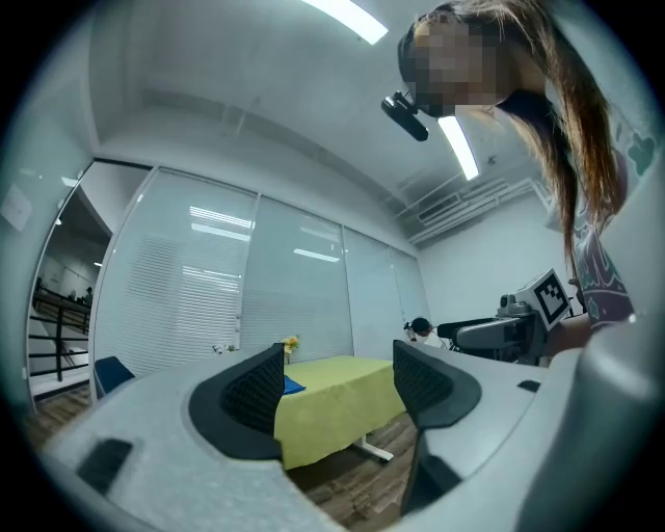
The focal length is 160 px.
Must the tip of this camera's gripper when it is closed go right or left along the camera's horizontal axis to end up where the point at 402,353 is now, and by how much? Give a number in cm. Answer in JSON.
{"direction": "right", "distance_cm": 3.0}

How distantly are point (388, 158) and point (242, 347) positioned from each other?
2944 millimetres

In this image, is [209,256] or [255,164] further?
[255,164]

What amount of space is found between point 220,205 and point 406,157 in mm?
2609

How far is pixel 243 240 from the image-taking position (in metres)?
1.230

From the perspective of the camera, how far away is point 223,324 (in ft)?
3.077

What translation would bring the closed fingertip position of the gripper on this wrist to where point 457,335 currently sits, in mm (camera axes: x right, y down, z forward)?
(137, 31, 42)

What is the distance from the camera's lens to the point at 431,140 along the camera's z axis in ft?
5.811

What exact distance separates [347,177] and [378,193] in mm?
758

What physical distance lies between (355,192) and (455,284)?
2.524 m

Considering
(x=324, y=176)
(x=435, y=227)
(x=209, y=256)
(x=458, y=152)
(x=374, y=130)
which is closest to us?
(x=209, y=256)

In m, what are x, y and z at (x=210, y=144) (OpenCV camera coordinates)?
(-1.415, -1.351, 1.203)

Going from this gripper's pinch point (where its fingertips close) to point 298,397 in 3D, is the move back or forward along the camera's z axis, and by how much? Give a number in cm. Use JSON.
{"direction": "forward", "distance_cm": 42.9}

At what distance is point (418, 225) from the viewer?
3234mm

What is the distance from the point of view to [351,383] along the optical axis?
0.706 metres

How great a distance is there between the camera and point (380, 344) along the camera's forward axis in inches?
69.71

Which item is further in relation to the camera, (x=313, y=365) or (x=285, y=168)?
(x=285, y=168)

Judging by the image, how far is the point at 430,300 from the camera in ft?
9.450

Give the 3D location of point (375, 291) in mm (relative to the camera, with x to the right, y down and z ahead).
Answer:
(513, 347, 2041)

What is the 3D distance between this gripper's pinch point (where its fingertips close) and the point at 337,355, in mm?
1502

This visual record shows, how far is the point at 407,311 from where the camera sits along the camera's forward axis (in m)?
2.363

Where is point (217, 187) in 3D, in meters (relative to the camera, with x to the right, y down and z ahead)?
(-1.137, -0.745, 1.193)

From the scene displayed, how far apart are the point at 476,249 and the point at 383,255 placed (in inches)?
73.02

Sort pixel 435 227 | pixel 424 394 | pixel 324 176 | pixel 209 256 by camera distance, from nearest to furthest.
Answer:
pixel 424 394, pixel 209 256, pixel 324 176, pixel 435 227

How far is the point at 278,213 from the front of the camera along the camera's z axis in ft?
5.036

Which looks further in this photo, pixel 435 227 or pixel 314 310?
pixel 435 227

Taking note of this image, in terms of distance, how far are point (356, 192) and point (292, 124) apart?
1491mm
